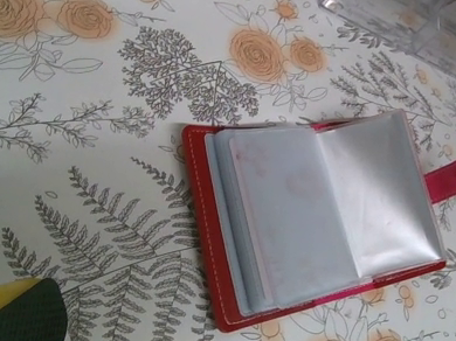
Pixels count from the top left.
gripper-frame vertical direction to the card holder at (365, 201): down
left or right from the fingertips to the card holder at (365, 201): right
